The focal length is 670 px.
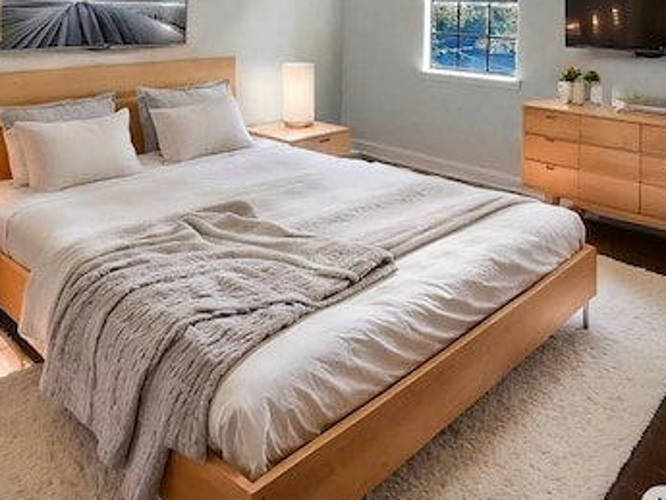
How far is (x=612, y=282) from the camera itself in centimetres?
404

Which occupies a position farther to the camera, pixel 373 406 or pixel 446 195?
pixel 446 195

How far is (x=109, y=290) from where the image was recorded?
228 centimetres

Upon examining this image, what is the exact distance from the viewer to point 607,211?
15.2ft

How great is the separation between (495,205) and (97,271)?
1.92 metres

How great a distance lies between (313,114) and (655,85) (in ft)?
8.04

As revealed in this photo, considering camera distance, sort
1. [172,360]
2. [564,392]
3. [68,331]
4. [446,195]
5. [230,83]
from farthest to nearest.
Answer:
[230,83], [446,195], [564,392], [68,331], [172,360]

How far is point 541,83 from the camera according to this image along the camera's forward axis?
17.2 feet

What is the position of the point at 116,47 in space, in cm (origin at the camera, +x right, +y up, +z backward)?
(-143, 134, -416)

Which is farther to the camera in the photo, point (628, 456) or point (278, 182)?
point (278, 182)

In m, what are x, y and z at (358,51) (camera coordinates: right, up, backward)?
(0.23, 1.87, -6.17)

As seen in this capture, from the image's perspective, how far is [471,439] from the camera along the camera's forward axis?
102 inches

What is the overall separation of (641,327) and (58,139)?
10.1 feet

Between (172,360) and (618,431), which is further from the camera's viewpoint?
(618,431)

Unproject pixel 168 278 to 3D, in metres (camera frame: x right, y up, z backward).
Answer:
(-0.58, -0.10, -2.32)

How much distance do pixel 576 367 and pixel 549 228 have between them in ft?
1.98

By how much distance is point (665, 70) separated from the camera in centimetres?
461

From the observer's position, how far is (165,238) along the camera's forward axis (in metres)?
2.65

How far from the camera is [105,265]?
241 centimetres

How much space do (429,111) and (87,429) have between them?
14.1 feet

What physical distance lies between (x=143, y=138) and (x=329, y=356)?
2801 millimetres

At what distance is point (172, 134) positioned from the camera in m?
4.07

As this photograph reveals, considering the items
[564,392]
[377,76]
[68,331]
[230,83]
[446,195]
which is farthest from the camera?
[377,76]
